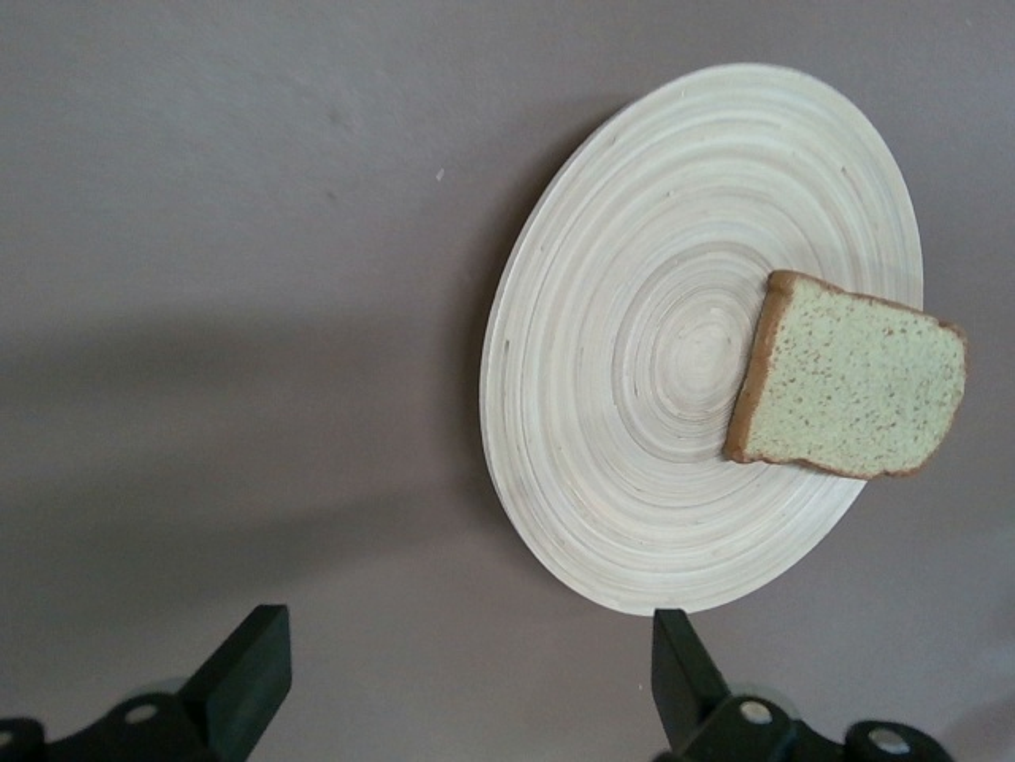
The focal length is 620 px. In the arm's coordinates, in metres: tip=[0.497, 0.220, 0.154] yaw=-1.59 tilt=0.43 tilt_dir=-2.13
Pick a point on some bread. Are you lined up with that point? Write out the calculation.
Bread: pixel (854, 381)
Going straight down, the gripper lands at: (375, 432)
Offset right in the picture ≈ 0.279 m
Offset up in the picture ≈ -0.003 m
Picture right, in the arm's axes = (cos(yaw), sin(yaw)) = (cos(-1.59), sin(-1.59)) = (-0.019, -1.000)
Picture up, in the arm's axes = (-sin(yaw), cos(yaw)) = (1.000, -0.019)
Move = offset right × picture right + offset up × picture up = 0.279 × (-0.019, -1.000) + (-0.003) × (1.000, -0.019) = (-0.008, -0.279) m
Goal = tip + move = (0.497, 0.220) + (-0.008, -0.279) = (0.489, -0.059) m
Distance to move = √((-0.008)² + (-0.279)²) = 0.279 m
Lined up (within 0.02 m)? 0.279 ≥ 0.02, so no
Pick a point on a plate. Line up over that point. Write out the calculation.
Plate: pixel (741, 173)
Going straight down, the gripper lands at: (375, 432)
Offset right in the picture ≈ 0.202 m
Offset up in the picture ≈ 0.117 m
Picture right, in the arm's axes = (cos(yaw), sin(yaw)) = (cos(-1.59), sin(-1.59)) = (-0.019, -1.000)
Picture up, in the arm's axes = (-sin(yaw), cos(yaw)) = (1.000, -0.019)
Move = offset right × picture right + offset up × picture up = 0.202 × (-0.019, -1.000) + 0.117 × (1.000, -0.019) = (0.113, -0.204) m
Goal = tip + move = (0.497, 0.220) + (0.113, -0.204) = (0.610, 0.016) m
Distance to move = √(0.113² + (-0.204)²) = 0.233 m
Already lined up (within 0.02 m)? 0.233 ≥ 0.02, so no
